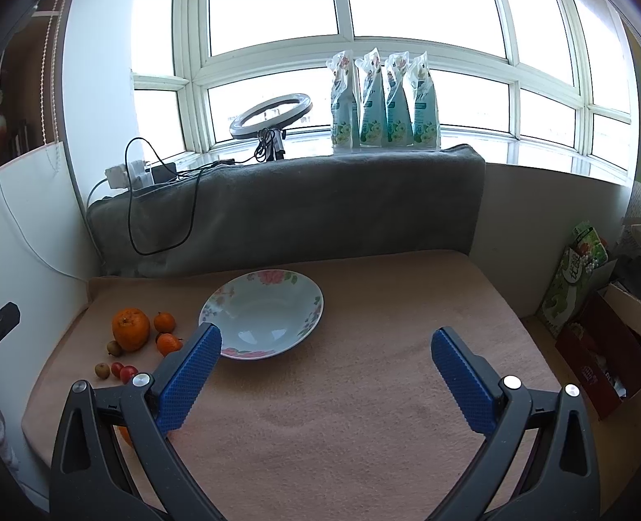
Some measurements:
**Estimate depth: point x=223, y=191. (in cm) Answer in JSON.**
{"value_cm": 37.5}

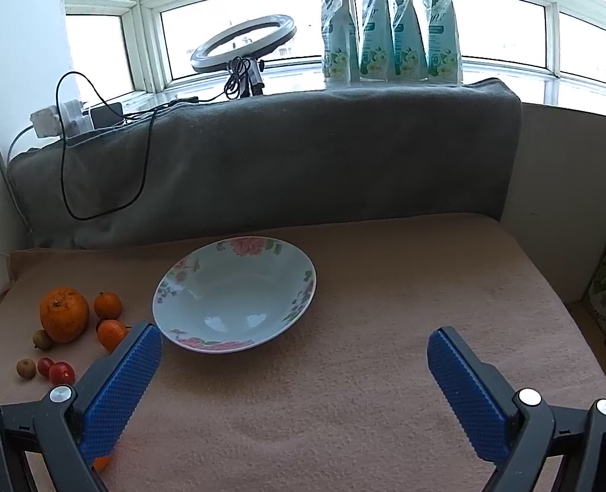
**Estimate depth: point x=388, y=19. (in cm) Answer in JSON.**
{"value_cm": 41.9}

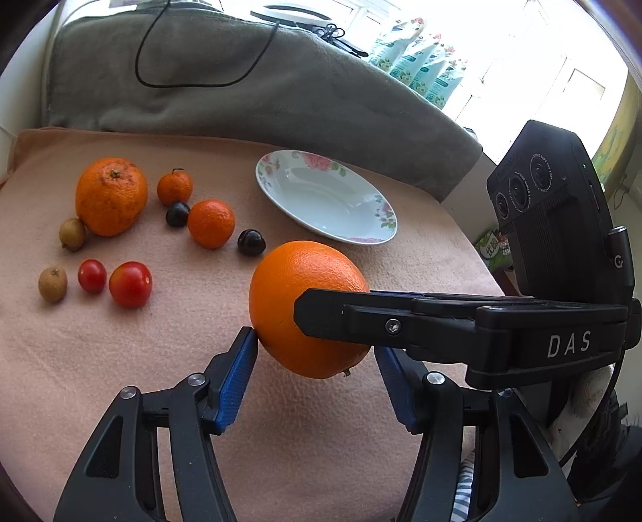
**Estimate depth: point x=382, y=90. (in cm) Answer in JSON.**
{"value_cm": 29.3}

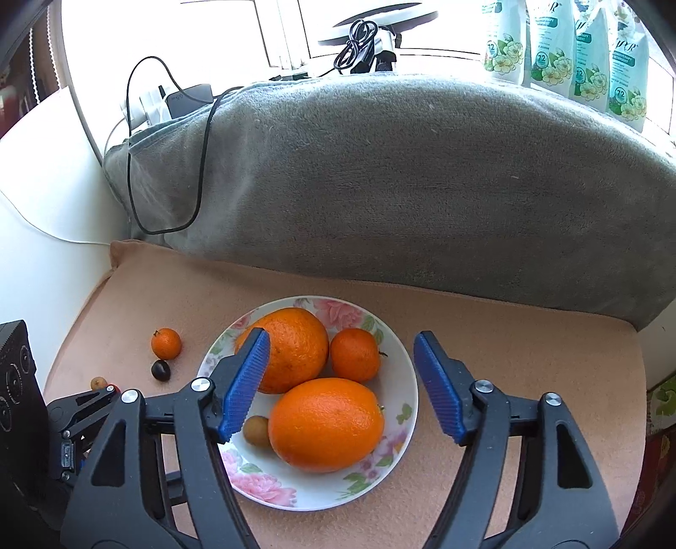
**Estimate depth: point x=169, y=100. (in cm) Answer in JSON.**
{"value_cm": 23.1}

